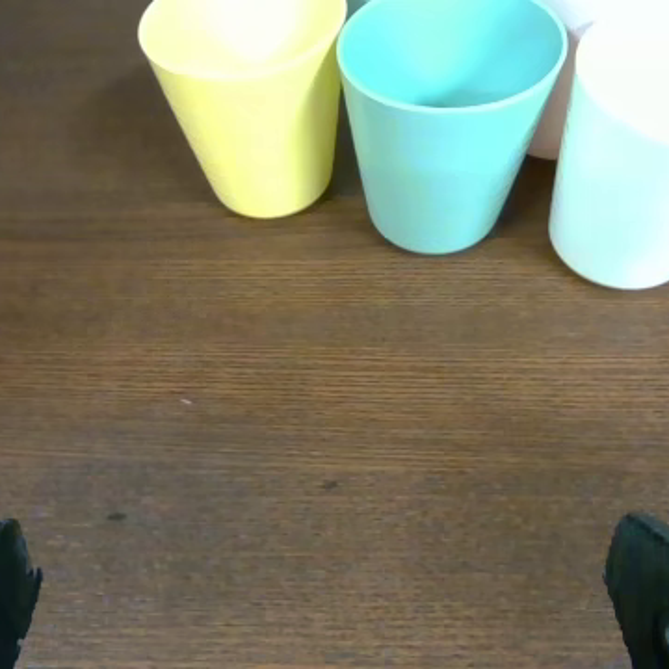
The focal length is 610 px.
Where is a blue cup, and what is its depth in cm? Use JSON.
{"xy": [450, 64], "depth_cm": 24.5}
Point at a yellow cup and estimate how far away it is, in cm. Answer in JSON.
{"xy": [240, 52], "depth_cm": 26.3}
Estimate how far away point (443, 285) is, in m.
0.255
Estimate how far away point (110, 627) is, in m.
0.195
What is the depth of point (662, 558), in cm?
8.1
